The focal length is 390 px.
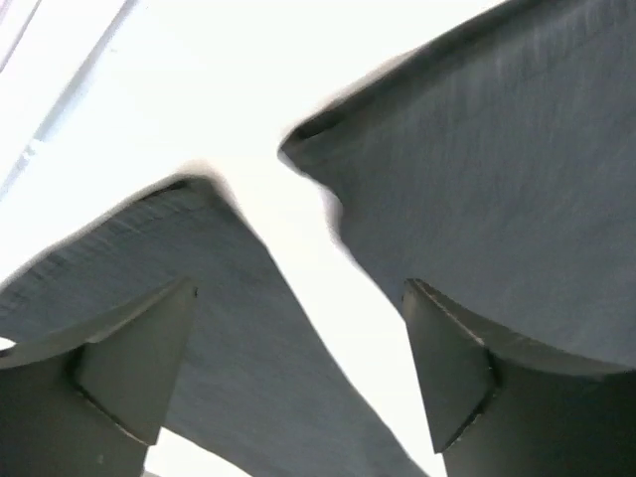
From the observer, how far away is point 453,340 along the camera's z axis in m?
0.096

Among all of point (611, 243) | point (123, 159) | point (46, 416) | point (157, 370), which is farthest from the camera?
point (611, 243)

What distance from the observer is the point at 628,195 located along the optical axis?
8.56 inches

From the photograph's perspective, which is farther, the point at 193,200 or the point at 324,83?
the point at 193,200

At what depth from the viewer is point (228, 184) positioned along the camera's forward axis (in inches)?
8.47

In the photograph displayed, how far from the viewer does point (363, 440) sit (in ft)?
1.226

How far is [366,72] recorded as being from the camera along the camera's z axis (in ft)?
0.594

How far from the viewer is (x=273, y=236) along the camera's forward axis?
0.771 feet

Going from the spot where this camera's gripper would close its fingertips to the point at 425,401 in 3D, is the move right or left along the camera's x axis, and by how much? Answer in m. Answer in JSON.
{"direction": "right", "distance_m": 0.041}

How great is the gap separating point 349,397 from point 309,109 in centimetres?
24.5

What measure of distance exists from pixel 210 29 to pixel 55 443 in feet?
0.541

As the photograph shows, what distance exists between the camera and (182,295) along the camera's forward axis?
0.139 m

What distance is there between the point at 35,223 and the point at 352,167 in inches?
7.52

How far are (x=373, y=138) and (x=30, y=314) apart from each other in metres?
0.265

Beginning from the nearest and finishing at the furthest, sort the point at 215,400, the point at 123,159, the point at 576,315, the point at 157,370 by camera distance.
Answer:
the point at 157,370
the point at 123,159
the point at 576,315
the point at 215,400

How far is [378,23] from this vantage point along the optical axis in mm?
169

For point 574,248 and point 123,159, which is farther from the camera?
point 574,248

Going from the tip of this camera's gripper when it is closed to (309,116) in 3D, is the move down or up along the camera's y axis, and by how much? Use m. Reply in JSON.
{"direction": "up", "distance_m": 0.079}

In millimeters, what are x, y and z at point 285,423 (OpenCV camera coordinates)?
(-23, 167, 357)

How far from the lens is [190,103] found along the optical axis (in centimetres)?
19.0

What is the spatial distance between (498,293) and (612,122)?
11.9 cm

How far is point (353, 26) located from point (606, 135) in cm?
14.2

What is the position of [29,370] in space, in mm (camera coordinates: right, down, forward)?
(-48, 22, 66)

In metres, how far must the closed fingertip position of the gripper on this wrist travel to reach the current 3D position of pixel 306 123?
0.089

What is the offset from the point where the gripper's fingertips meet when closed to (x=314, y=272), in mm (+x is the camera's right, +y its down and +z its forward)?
(8, 3, 102)

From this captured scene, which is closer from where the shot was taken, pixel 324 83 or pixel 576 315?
pixel 324 83

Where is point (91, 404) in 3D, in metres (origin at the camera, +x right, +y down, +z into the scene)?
(-0.047, 0.035, 0.083)
